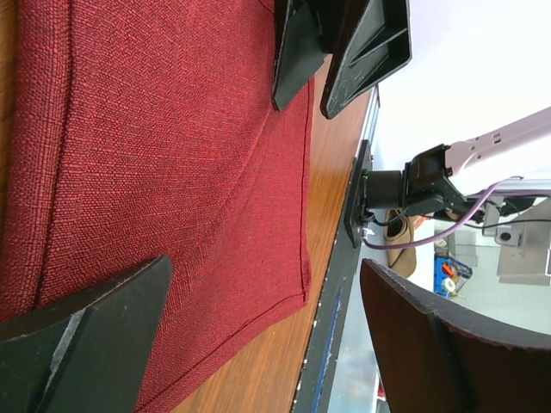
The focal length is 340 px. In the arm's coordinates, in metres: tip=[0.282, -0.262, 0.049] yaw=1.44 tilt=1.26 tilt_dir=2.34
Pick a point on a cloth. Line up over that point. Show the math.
Cloth: pixel (153, 148)
Where the gripper would land: (184, 257)
Offset right in the image ≈ -0.021 m
Offset up in the image ≈ 0.052 m
Image right, in the arm's axes = (cos(yaw), sin(yaw)) = (cos(1.44), sin(1.44)) = (0.130, 0.991)
Image up, in the arm's axes = (-sin(yaw), cos(yaw)) = (-0.991, 0.130)
Move = offset right · image right + offset up · image up = -0.021 · (0.130, 0.991) + 0.052 · (-0.991, 0.130) = (-0.054, -0.014) m
Target = tip + move = (0.282, -0.262) + (-0.054, -0.014) = (0.228, -0.276) m
Distance to move = √((-0.054)² + (-0.014)²) = 0.056 m
Lined up before moving (within 0.02 m)? 0.056 ≥ 0.02, so no
